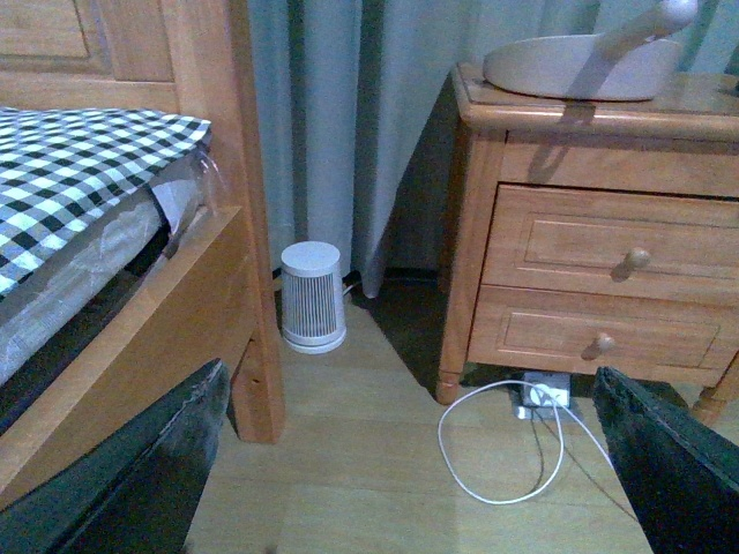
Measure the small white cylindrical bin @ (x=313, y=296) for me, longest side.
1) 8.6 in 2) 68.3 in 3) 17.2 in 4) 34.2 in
1) 8.6 in
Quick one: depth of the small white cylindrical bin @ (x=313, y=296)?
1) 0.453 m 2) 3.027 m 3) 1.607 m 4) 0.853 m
4) 0.853 m
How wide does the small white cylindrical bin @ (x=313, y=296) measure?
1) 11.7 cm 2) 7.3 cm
1) 11.7 cm
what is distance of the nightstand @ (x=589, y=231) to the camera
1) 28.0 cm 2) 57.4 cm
2) 57.4 cm
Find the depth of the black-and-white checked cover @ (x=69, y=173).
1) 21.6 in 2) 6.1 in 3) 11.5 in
3) 11.5 in
